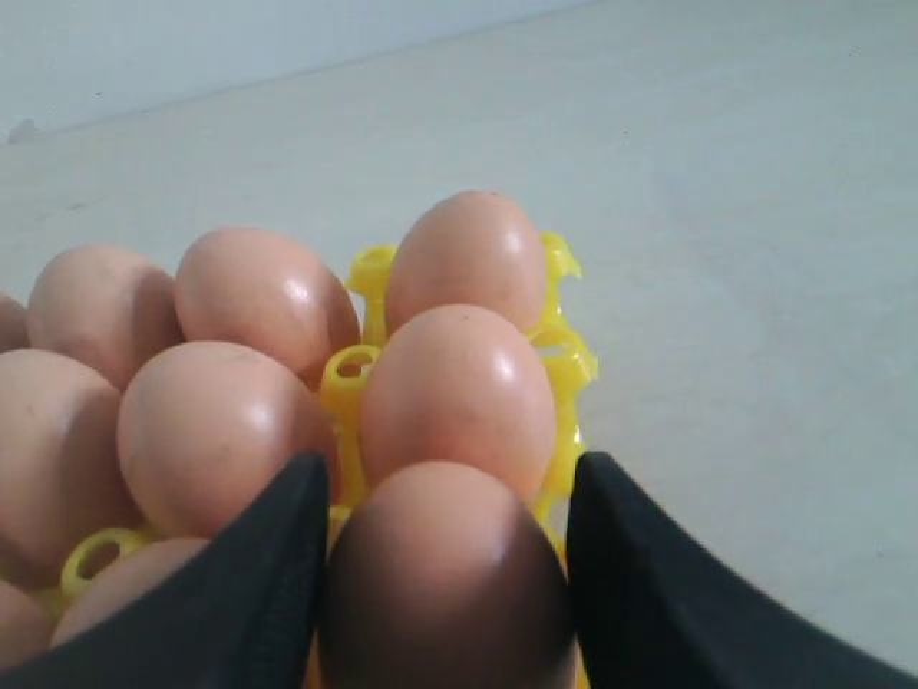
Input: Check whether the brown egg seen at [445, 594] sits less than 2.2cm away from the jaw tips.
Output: No
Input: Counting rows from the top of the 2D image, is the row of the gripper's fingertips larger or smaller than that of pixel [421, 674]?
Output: Smaller
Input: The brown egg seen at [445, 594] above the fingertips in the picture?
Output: No
